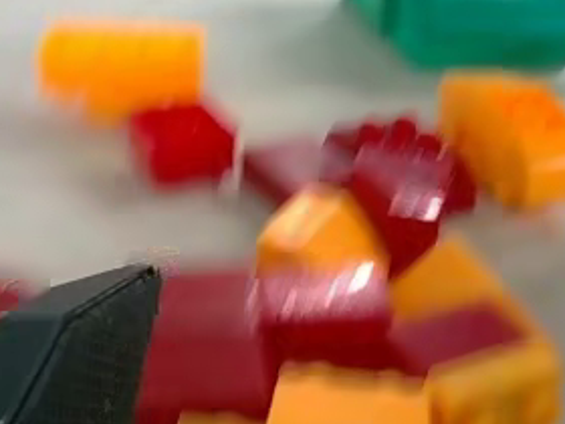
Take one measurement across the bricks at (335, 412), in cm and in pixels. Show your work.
True size ≈ 3.2 cm
Edges: (270, 406), (431, 422)
Size in pixels = √((431 - 270)² + (422 - 406)²) = 162 px
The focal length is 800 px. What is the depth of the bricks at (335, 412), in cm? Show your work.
Depth = focal length · true size / size in pixels = 800 · 3.2 / 162 = 15.8 cm
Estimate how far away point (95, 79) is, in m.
0.33
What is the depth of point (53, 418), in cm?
7.0
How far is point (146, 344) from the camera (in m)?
0.10
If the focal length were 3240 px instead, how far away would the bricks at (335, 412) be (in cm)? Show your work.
Depth = focal length · true size / size in pixels = 3240 · 3.2 / 162 = 64.0 cm
